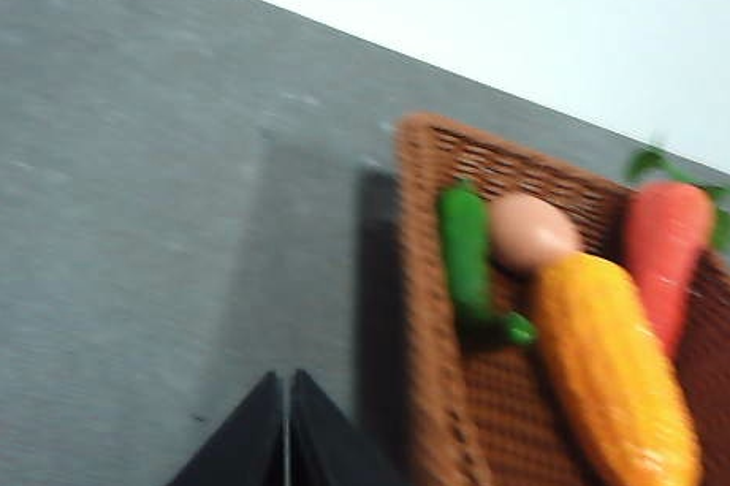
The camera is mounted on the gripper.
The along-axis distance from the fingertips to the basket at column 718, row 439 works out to 17 centimetres.
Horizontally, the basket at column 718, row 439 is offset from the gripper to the right.
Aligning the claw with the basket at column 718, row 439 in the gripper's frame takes 19 centimetres right and 14 centimetres down.
